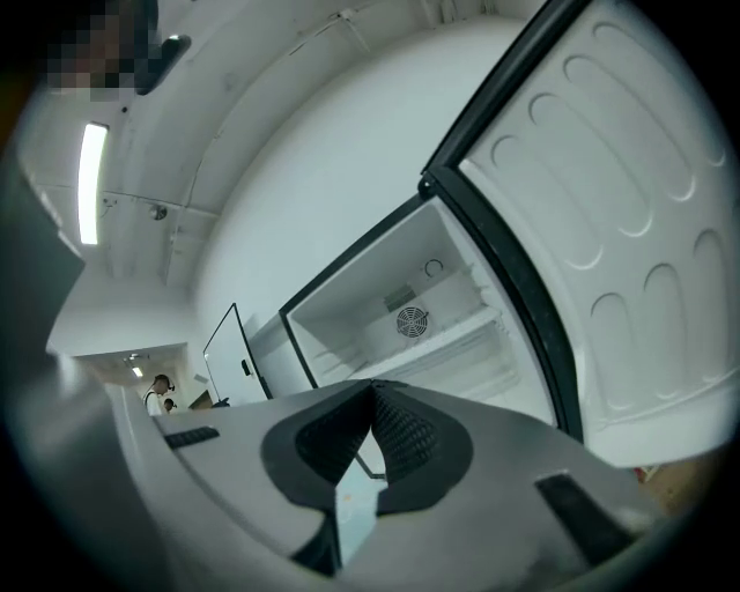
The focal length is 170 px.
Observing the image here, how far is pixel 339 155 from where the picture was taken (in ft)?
2.76

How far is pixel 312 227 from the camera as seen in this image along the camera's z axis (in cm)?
90.9

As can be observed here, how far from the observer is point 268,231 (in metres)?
1.08

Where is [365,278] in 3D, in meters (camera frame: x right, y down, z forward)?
(-0.010, -0.032, 0.356)

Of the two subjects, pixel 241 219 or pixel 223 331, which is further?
pixel 241 219

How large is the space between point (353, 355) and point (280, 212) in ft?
3.54

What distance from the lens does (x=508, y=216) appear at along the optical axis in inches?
5.16

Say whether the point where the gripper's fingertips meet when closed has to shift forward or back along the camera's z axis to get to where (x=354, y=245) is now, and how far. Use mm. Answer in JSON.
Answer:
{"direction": "forward", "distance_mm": 170}

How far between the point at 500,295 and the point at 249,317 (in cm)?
151.3

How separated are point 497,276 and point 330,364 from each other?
1.164ft

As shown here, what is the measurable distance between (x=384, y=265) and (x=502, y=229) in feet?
0.74

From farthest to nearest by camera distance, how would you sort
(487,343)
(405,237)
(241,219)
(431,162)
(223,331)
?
1. (241,219)
2. (223,331)
3. (487,343)
4. (405,237)
5. (431,162)

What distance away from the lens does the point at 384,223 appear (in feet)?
0.83

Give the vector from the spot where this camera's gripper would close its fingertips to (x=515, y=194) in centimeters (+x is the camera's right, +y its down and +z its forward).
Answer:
(13.7, -14.2, 1.2)

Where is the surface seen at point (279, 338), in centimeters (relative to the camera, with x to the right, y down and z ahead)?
(-71.6, 34.8, 125.1)

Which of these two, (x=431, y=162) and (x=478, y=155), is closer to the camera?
(x=478, y=155)

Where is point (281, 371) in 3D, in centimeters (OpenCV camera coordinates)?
(-72.9, 63.7, 126.5)

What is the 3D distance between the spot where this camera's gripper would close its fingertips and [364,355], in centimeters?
39.5

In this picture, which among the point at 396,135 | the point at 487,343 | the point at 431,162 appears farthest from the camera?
the point at 396,135

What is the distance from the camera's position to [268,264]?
1074 mm

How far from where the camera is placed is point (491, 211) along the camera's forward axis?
0.14 metres

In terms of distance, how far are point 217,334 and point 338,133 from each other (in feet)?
5.85

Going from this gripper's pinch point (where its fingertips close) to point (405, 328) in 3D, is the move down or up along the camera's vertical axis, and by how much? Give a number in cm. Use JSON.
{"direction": "down", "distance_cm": 3.8}

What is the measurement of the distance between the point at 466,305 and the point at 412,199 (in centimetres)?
27.4

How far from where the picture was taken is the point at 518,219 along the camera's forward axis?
12.4cm

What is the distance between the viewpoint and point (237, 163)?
1.22 meters
